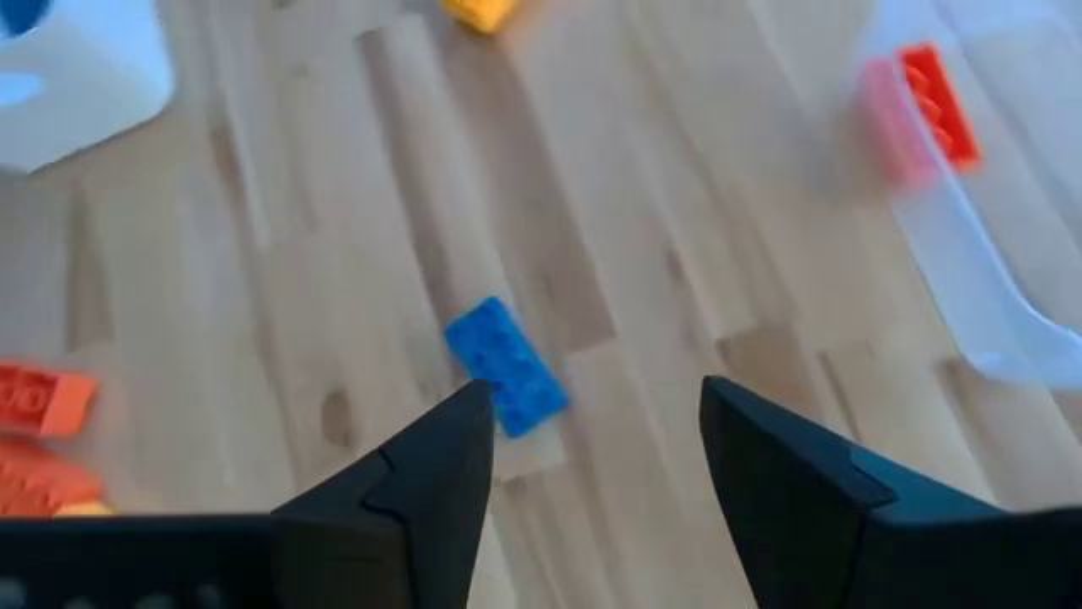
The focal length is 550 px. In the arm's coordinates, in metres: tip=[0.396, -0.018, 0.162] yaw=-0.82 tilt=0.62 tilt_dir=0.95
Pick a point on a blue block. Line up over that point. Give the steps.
Blue block: pixel (491, 345)
Spot straight below the gripper: (621, 425)
Offset right in the image ≈ -0.061 m
Offset up in the image ≈ 0.038 m
Image right, in the arm's axes = (cos(yaw), sin(yaw)) = (cos(-0.82), sin(-0.82)) = (0.682, -0.731)
Image up, in the arm's axes = (-sin(yaw), cos(yaw)) = (0.731, 0.682)
Move = offset right * image right + offset up * image up = -0.061 * (0.682, -0.731) + 0.038 * (0.731, 0.682) = (-0.014, 0.071) m
Target = tip + move = (0.396, -0.018) + (-0.014, 0.071) = (0.382, 0.053) m
Length of the move = sqrt((-0.014)^2 + 0.071^2) = 0.072 m
Lined up already (within 0.02 m)? 0.072 >= 0.02, so no
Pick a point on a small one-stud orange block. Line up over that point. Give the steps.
Small one-stud orange block: pixel (46, 396)
Spot straight below the gripper: (621, 425)
Offset right in the image ≈ -0.302 m
Offset up in the image ≈ 0.015 m
Image right, in the arm's axes = (cos(yaw), sin(yaw)) = (cos(-0.82), sin(-0.82)) = (0.682, -0.731)
Image up, in the arm's axes = (-sin(yaw), cos(yaw)) = (0.731, 0.682)
Move = offset right * image right + offset up * image up = -0.302 * (0.682, -0.731) + 0.015 * (0.731, 0.682) = (-0.195, 0.231) m
Target = tip + move = (0.396, -0.018) + (-0.195, 0.231) = (0.201, 0.213) m
Length of the move = sqrt((-0.195)^2 + 0.231^2) = 0.302 m
Lined up already (within 0.02 m)? 0.302 >= 0.02, so no
